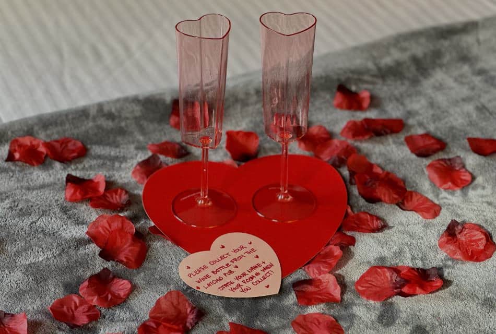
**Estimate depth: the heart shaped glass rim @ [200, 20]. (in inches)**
The z-distance from the camera to the heart shaped glass rim @ [200, 20] is 36.6 inches.

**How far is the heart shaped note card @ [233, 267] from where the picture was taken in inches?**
Measured from the camera, the heart shaped note card @ [233, 267] is 36.6 inches away.

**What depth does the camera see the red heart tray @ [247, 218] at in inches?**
The camera's distance to the red heart tray @ [247, 218] comes out to 39.0 inches.

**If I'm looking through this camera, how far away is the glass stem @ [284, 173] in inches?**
In camera coordinates, the glass stem @ [284, 173] has a depth of 39.5 inches.

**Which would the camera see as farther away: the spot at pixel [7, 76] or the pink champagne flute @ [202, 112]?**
Of the spot at pixel [7, 76] and the pink champagne flute @ [202, 112], the camera is farther from the spot at pixel [7, 76].

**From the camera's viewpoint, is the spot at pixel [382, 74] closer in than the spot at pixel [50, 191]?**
no

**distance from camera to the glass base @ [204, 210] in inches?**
The depth of the glass base @ [204, 210] is 39.2 inches.

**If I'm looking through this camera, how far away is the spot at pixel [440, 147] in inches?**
The camera depth at the spot at pixel [440, 147] is 43.6 inches.

